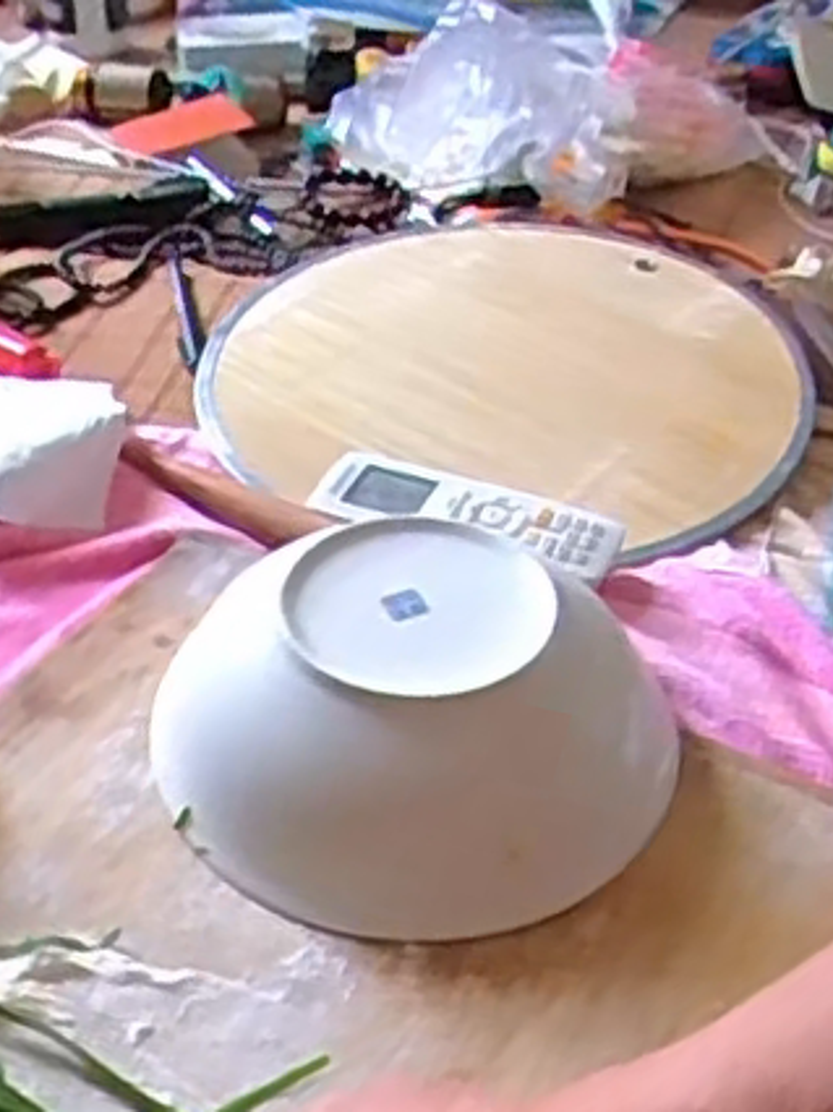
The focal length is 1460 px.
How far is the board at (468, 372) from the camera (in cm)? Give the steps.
Edges: (208, 335), (809, 445)
True span ≈ 36.7 cm
Span in pixels = √((809 − 208)² + (445 − 335)²) = 611 px
Distance from the camera = focal length × true span / span in pixels = 1460 × 36.7 / 611 = 87.7 cm
